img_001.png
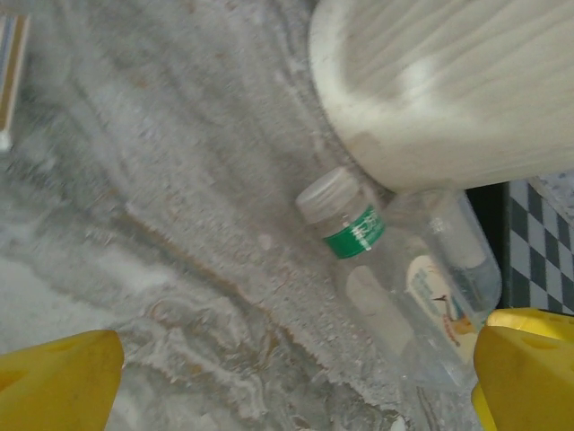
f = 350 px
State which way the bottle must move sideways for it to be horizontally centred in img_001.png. left
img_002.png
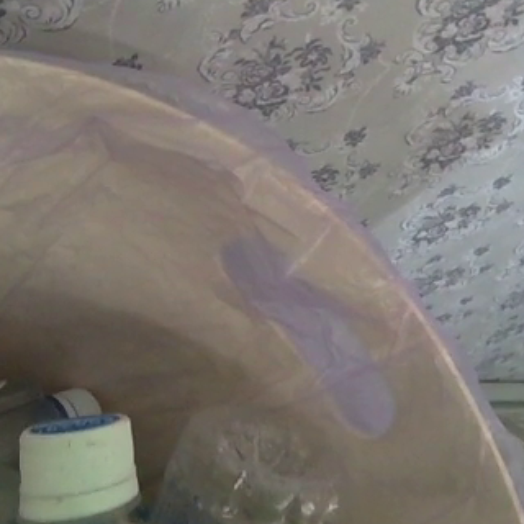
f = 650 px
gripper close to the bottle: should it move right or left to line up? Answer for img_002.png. left
